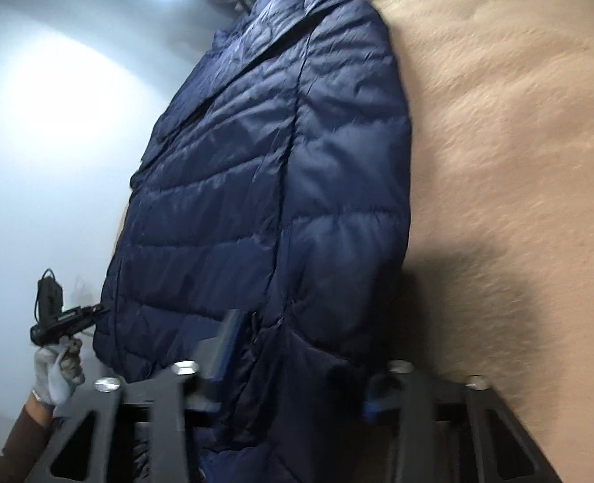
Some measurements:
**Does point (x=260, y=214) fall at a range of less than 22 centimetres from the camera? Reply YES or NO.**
YES

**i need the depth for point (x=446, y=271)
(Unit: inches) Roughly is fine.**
About 4 inches

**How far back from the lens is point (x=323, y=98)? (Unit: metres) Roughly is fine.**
About 0.15 metres

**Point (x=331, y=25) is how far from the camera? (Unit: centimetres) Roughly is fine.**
About 18 centimetres

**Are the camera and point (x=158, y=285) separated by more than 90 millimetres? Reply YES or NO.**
YES

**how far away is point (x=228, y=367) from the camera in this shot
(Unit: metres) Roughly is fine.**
About 0.08 metres

